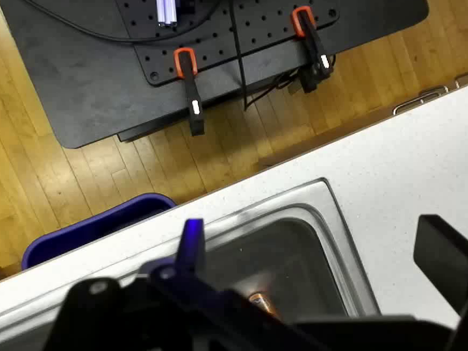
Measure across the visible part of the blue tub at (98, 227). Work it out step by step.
Real size: about 36.7 cm
Edges: (22, 257), (167, 197)
Size in pixels = sqrt((167 - 22)^2 + (257 - 197)^2) = 157 px
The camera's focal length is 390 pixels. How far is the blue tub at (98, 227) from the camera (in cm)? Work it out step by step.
Depth = focal length * real size / size in pixels = 390 * 36.7 / 157 = 91.2 cm
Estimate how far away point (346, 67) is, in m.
1.509
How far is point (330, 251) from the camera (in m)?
0.629
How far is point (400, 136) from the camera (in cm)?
63.0
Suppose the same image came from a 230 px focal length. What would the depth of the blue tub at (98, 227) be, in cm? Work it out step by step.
Depth = focal length * real size / size in pixels = 230 * 36.7 / 157 = 53.8 cm
